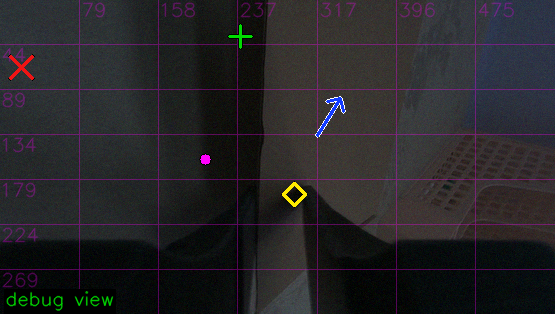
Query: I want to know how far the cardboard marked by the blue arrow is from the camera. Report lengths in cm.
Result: 15.7 cm
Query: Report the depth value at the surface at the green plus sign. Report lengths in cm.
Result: 15.2 cm
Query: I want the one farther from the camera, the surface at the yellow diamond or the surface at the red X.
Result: The surface at the yellow diamond
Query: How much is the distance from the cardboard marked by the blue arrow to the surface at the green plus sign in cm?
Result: 6.4 cm
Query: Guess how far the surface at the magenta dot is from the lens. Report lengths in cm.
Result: 16.3 cm
